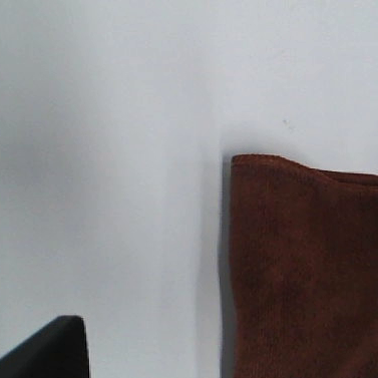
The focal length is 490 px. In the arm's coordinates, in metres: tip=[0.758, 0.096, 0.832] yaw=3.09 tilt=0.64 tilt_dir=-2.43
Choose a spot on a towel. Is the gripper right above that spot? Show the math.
Towel: pixel (332, 300)
Going straight down, the gripper lands at: (118, 303)
Gap right in the picture ≈ 0.114 m
Gap up in the picture ≈ -0.002 m
Picture right, in the arm's axes = (cos(yaw), sin(yaw)) = (cos(3.09), sin(3.09)) = (-0.999, 0.052)
Picture up, in the arm's axes = (-sin(yaw), cos(yaw)) = (-0.052, -0.999)
Move = gap right × picture right + gap up × picture up = 0.114 × (-0.999, 0.052) + (-0.002) × (-0.052, -0.999) = (-0.114, 0.008) m
New position = tip + move = (0.758, 0.096) + (-0.114, 0.008) = (0.644, 0.104) m
Distance to move = √((-0.114)² + 0.008²) = 0.114 m
Lined up (within 0.02 m)? 0.114 ≥ 0.02, so no
